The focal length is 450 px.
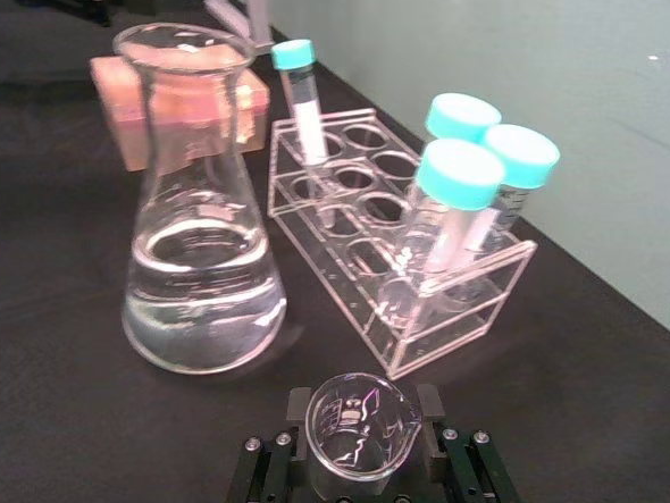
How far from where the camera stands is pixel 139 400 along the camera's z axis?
0.21 m

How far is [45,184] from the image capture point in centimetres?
31.6

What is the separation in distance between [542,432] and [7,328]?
284 millimetres

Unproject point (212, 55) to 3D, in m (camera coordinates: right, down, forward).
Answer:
(-0.042, -0.068, 0.155)

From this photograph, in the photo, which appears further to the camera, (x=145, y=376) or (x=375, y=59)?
(x=375, y=59)

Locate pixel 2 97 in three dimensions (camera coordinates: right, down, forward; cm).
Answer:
(-28.5, -13.3, 38.7)

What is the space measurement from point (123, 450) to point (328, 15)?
1.12 metres

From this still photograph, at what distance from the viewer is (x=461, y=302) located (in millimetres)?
238

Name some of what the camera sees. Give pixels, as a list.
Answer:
- small glass beaker (358,432)

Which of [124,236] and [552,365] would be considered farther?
[124,236]

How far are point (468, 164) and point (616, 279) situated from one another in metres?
0.65

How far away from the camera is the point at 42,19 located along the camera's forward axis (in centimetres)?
51.0

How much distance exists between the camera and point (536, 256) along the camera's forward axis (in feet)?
1.11

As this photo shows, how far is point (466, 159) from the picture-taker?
0.597ft

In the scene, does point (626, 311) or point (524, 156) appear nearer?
point (524, 156)

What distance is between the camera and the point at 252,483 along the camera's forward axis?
119mm

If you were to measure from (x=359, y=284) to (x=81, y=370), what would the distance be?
147mm

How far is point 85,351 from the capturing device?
0.750 feet
